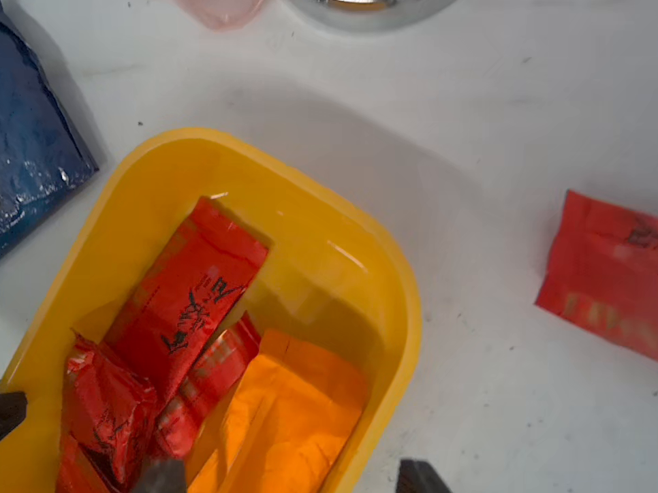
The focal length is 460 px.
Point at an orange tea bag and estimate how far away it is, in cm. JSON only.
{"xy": [301, 391], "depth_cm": 21.3}
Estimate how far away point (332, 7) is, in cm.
26.9
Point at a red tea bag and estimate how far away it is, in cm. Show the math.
Position in the image: (214, 374)
Edges: (161, 451), (251, 321)
Size in the image = sqrt((251 - 161)^2 + (451 - 321)^2) = 158 px
Real size: about 8.5 cm
Distance = focal length * real size / size in the image = 460 * 8.5 / 158 = 24.7 cm
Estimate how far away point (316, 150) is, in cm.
27.3
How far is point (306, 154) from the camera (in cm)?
27.4
